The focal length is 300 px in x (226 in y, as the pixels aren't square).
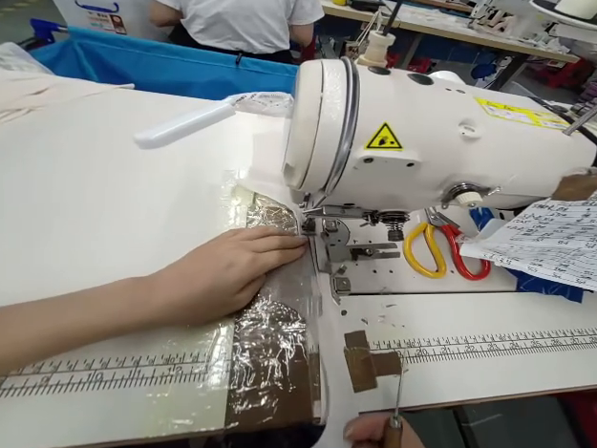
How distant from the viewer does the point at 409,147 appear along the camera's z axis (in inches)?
6.10

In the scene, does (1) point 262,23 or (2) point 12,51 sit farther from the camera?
(1) point 262,23

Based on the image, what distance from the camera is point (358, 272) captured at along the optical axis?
1.114 ft

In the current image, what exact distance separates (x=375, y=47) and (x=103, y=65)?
79.5cm

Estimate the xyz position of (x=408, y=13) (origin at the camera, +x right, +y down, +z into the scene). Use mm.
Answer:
(489, -1259, 1111)

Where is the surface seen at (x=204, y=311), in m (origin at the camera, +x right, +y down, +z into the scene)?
(-0.068, 0.084, 0.261)

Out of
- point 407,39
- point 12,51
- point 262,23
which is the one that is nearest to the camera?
point 12,51

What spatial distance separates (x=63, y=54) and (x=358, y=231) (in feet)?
2.726

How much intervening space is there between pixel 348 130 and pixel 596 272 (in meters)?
0.315

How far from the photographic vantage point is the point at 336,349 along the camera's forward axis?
0.284 meters

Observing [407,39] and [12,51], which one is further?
[407,39]

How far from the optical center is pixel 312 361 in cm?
28.2

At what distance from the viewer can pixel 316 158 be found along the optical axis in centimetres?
16.0

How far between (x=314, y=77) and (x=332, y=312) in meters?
0.265

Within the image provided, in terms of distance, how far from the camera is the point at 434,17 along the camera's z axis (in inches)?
46.95

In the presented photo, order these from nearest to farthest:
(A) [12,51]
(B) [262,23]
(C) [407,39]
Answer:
(A) [12,51], (B) [262,23], (C) [407,39]

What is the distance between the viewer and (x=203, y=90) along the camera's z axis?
675 millimetres

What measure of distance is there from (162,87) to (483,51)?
1.794m

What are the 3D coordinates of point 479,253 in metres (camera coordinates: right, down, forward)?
(0.187, 0.039, 0.303)

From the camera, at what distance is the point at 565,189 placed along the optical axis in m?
0.182

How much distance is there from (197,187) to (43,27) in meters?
0.683

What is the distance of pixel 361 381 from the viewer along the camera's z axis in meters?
0.283
